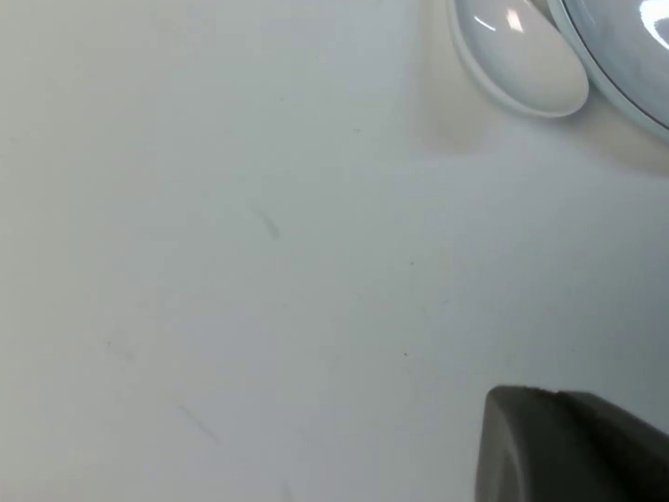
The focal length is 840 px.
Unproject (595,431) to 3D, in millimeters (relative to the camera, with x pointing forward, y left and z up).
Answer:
(106, -31, -22)

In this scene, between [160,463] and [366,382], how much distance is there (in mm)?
77

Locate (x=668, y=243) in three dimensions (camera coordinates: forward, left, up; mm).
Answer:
(350, -131, 3)

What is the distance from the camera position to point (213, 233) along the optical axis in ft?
0.91

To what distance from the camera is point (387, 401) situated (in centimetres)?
30.2

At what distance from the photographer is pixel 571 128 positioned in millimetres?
331

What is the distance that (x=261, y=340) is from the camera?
28.3 centimetres

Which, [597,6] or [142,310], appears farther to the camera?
[597,6]

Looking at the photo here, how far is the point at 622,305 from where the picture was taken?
0.34m

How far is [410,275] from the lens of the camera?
12.00 inches

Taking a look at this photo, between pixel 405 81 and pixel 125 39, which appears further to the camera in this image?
pixel 405 81

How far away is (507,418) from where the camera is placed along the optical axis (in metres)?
0.11

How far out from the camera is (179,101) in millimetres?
271

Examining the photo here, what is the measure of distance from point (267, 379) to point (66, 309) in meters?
0.07

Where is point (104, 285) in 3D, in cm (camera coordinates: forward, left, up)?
(26.2, 7.3, -1.1)

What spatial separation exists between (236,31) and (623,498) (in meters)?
0.22

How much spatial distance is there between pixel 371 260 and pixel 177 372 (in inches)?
3.10

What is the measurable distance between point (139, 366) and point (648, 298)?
20.2cm

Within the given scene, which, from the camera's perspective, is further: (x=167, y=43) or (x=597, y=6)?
(x=597, y=6)

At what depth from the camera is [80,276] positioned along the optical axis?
259 mm

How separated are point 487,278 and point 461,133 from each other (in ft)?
0.18
